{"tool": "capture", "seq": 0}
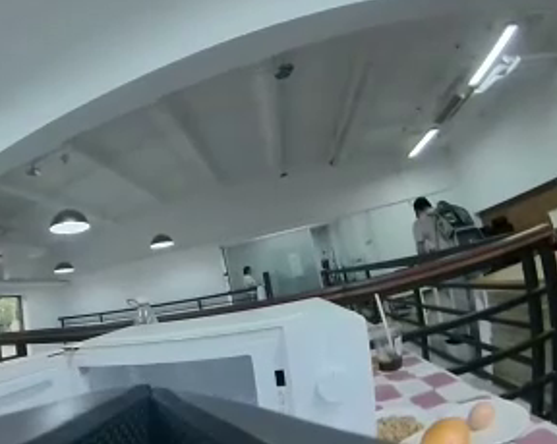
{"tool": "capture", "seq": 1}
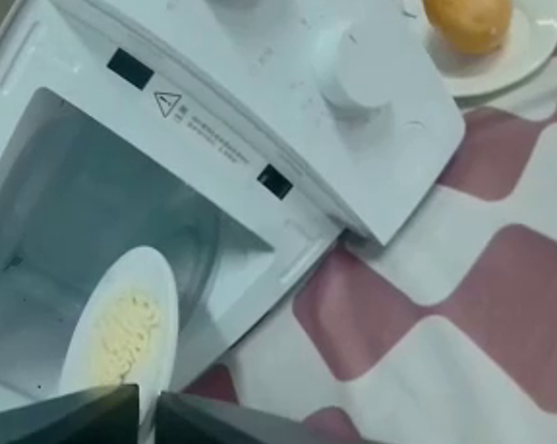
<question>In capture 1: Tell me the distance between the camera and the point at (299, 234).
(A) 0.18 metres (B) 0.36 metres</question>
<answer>A</answer>
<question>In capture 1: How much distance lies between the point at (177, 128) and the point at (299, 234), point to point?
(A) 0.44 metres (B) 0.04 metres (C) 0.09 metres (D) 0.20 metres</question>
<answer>C</answer>
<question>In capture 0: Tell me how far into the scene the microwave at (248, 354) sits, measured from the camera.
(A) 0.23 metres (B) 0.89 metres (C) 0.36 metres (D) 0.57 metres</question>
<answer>C</answer>
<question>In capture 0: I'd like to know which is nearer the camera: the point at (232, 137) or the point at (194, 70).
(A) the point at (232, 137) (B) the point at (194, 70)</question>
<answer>B</answer>
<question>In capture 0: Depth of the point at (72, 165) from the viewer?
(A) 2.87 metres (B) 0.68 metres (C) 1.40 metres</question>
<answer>A</answer>
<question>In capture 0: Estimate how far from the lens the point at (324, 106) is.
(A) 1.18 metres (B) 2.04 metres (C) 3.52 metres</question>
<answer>C</answer>
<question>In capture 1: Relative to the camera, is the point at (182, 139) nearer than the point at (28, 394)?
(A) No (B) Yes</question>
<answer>B</answer>
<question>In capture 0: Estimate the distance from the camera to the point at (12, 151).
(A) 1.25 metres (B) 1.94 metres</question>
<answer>A</answer>
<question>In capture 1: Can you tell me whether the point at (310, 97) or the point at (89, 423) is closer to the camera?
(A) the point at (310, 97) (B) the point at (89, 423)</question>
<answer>B</answer>
